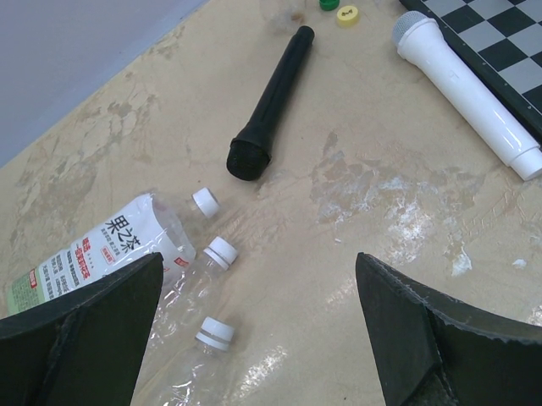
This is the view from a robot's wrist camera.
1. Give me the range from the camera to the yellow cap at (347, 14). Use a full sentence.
The image puts the yellow cap at (347, 14) at a depth of 45.4 centimeters.
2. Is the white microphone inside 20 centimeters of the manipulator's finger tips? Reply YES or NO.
NO
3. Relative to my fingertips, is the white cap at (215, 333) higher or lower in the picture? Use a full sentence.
The white cap at (215, 333) is lower in the picture.
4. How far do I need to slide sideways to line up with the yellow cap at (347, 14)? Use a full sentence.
The lateral move that lines the hand up with the yellow cap at (347, 14) is 11.0 centimeters to the right.
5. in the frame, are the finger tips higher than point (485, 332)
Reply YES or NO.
YES.
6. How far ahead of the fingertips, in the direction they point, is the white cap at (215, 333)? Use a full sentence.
Looking down the gripper's axis, the fingertips are behind the white cap at (215, 333) by 2.9 centimeters.
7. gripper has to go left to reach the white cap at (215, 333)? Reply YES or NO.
YES
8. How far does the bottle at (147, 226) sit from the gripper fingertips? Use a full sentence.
Measured from the fingertips, the bottle at (147, 226) is 20.4 centimeters away.
